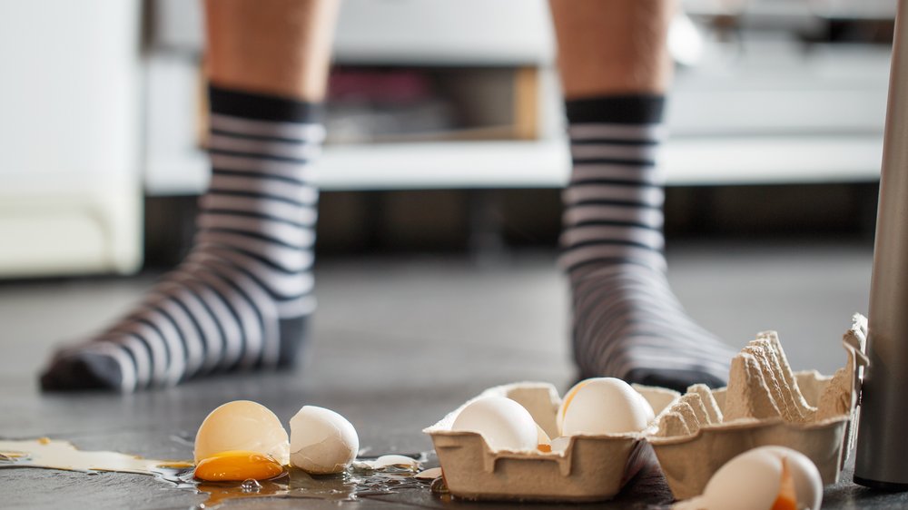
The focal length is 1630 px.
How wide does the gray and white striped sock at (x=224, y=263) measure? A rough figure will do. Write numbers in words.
one hundred one millimetres
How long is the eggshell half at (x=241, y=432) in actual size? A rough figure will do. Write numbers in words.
forty-seven millimetres
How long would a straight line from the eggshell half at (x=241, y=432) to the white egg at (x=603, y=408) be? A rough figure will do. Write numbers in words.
one hundred ninety-four millimetres
